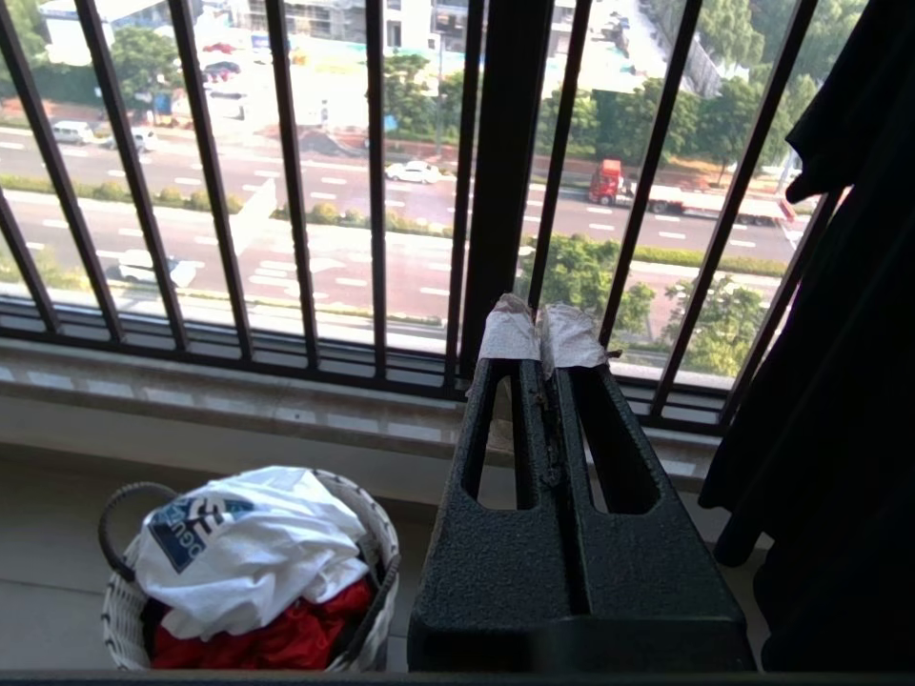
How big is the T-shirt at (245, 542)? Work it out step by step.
Actual span ≈ 19.8 cm
Opposite edges: (221, 479), (275, 617)
Span in the image = √((275 - 221)² + (617 - 479)²) = 148 px
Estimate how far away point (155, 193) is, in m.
0.99
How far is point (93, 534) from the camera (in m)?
1.22
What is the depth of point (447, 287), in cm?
108.4
